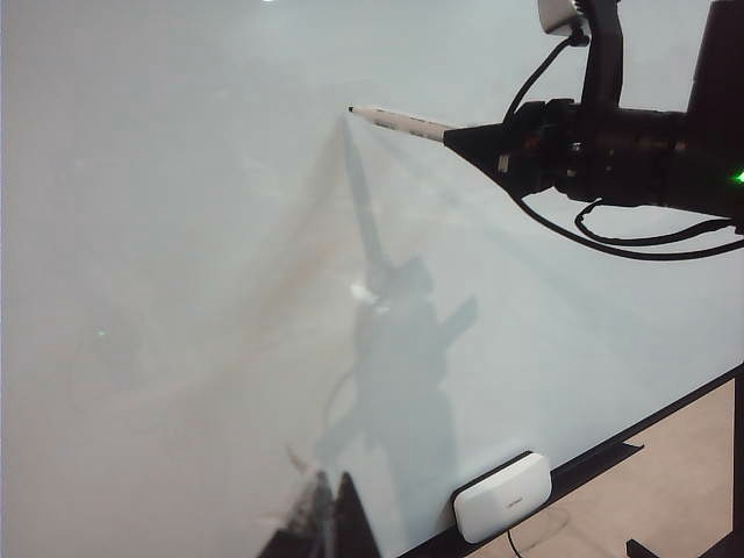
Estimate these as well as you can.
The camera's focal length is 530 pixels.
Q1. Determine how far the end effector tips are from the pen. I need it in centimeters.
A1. ~37.5 centimetres

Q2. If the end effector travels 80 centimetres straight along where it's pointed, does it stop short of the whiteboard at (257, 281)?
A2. no

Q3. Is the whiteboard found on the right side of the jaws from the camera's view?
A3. no

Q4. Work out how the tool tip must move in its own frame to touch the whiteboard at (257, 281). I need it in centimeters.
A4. 10.3 centimetres to the left; 14.5 centimetres down; 33.7 centimetres forward

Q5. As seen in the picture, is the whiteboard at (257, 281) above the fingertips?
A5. yes

